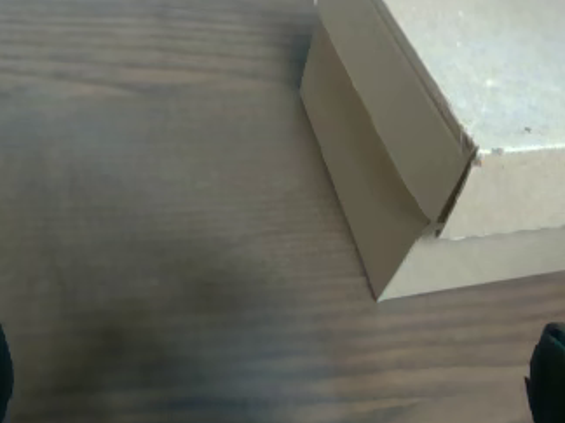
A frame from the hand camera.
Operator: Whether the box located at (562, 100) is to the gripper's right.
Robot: Yes.
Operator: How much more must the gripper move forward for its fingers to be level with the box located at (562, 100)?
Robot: Roughly 11.1 centimeters.
